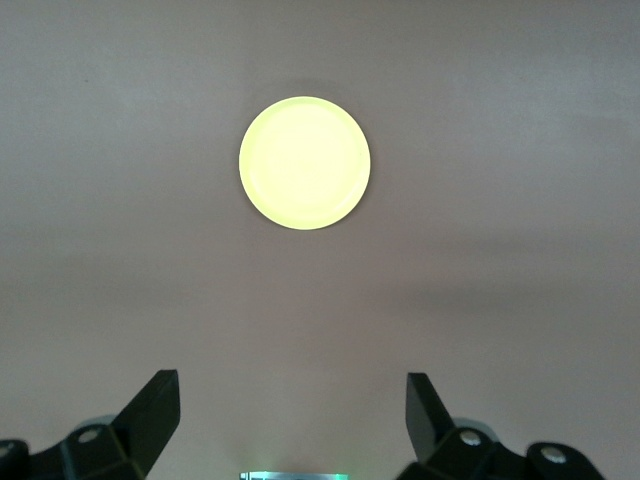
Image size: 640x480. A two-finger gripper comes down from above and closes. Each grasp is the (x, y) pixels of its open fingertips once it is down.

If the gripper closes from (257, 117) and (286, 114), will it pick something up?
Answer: No

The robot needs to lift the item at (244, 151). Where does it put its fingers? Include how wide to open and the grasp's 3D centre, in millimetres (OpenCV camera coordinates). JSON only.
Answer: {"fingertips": [[263, 103], [280, 128]], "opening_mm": 41, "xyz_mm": [-71, -177, 544]}

